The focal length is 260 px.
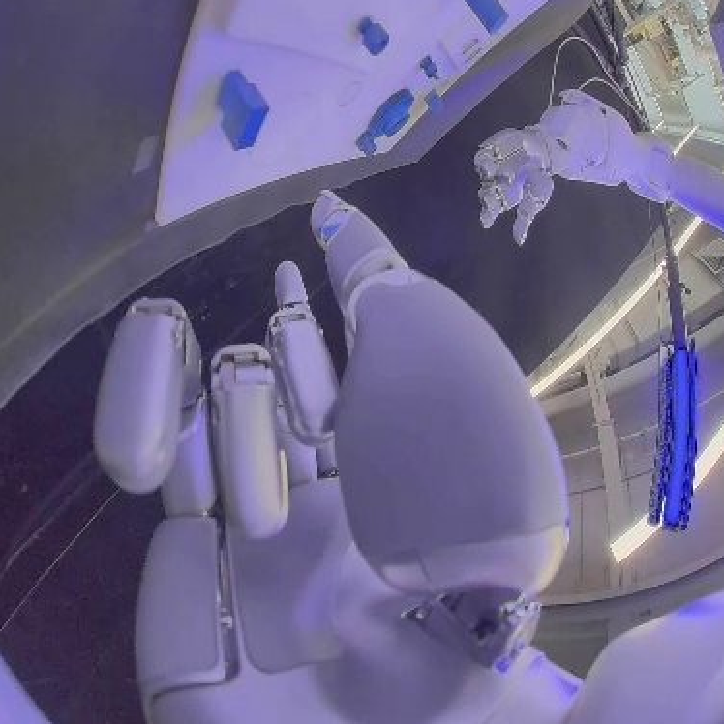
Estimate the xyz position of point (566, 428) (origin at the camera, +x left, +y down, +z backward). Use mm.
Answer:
(-2159, 633, -2270)

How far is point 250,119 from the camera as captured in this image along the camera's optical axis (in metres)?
0.086

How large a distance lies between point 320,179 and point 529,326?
1.234 metres

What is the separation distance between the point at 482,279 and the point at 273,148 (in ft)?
3.756

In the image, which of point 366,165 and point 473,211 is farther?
point 473,211

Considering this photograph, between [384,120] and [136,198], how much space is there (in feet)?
0.788

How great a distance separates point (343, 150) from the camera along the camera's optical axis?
0.258m

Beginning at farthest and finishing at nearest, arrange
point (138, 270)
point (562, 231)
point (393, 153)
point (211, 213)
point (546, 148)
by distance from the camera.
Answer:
point (562, 231) → point (393, 153) → point (546, 148) → point (211, 213) → point (138, 270)

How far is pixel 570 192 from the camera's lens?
873 mm

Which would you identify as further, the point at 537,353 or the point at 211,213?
the point at 537,353

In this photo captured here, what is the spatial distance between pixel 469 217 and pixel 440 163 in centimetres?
22.9

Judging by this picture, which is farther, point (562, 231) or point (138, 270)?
point (562, 231)

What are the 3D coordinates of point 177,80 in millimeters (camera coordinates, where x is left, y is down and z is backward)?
(79, -91, -65)

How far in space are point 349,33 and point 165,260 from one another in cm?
18.8

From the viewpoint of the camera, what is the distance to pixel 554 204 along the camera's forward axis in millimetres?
907

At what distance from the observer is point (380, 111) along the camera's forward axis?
21.7 centimetres

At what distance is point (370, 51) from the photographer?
0.093 m

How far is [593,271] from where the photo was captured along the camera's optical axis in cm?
99.5

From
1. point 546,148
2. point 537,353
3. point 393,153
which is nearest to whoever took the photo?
point 546,148

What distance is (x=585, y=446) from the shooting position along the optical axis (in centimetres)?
207.0

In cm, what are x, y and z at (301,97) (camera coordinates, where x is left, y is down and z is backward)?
(4.0, -13.5, -12.9)

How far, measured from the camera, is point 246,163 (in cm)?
15.1

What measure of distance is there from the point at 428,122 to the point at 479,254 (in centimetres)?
76.2
